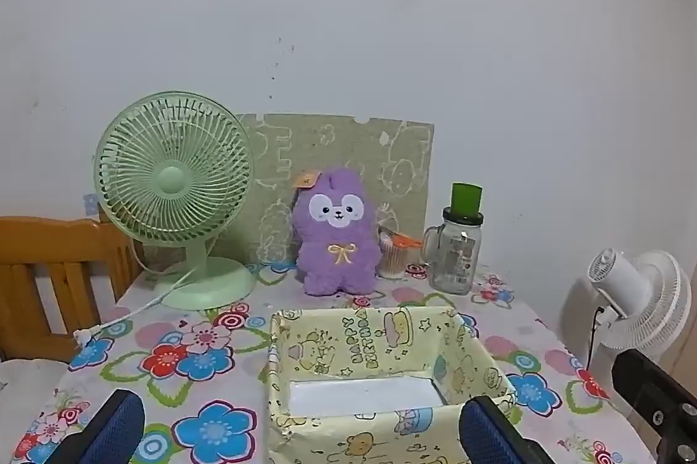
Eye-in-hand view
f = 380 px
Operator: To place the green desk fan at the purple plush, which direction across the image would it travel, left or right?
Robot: Right
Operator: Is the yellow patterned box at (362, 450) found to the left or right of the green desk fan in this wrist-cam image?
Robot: Right
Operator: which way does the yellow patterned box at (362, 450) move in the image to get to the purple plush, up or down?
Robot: Up
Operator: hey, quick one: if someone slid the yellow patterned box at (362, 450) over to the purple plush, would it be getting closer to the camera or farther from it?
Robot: Farther
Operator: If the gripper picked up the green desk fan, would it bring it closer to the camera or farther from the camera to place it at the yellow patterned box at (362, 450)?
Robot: Closer
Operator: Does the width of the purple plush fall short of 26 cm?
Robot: Yes
